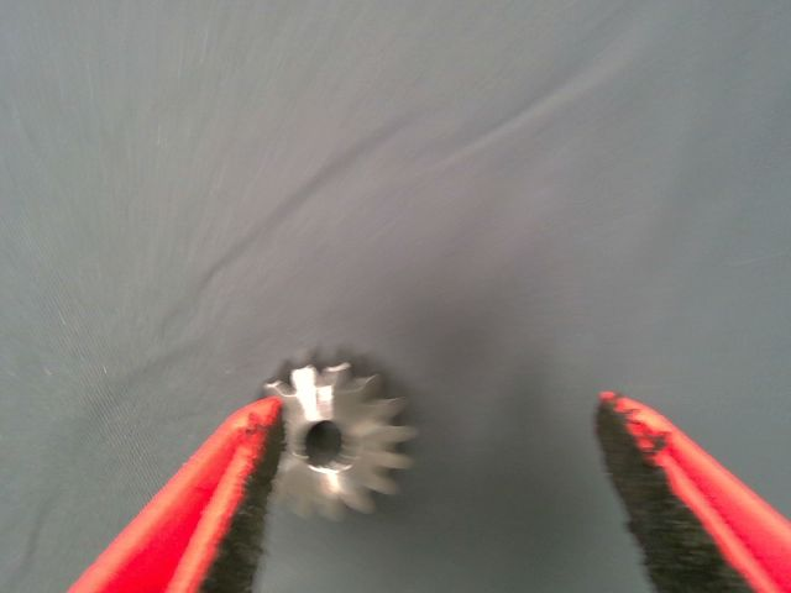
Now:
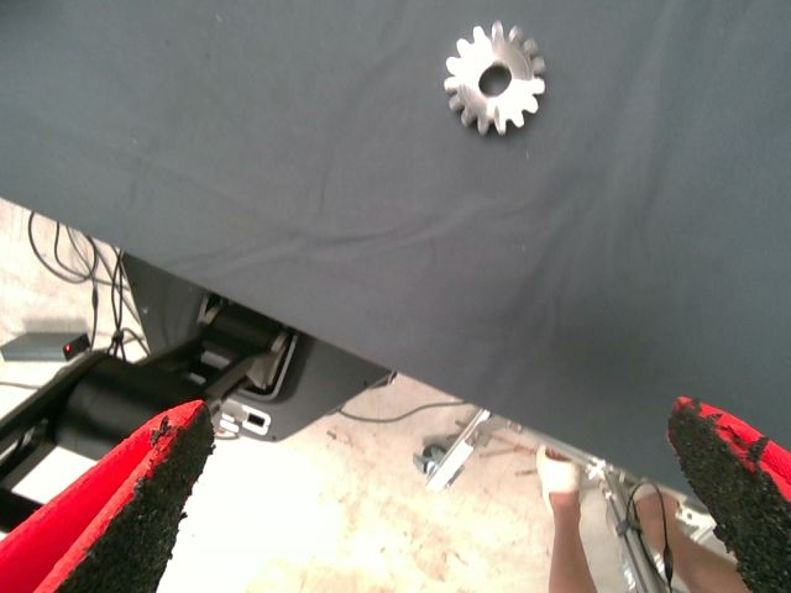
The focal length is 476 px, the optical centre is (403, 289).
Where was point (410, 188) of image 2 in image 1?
hidden
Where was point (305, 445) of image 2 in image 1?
out of view
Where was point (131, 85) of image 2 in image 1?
out of view
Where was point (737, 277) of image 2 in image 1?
out of view
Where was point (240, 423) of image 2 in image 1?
out of view
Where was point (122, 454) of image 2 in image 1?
on the gripper
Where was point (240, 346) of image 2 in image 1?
out of view
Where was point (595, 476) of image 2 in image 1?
out of view
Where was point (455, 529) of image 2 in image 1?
out of view
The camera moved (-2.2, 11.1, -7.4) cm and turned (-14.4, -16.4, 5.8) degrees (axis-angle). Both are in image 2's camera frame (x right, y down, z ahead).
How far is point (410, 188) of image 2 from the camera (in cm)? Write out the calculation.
In image 1: hidden, so can't triangulate
Depth by eye ~ 29.4 cm
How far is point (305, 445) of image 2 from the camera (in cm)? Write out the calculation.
In image 1: out of view, so can't triangulate
Depth by eye ~ 156.3 cm
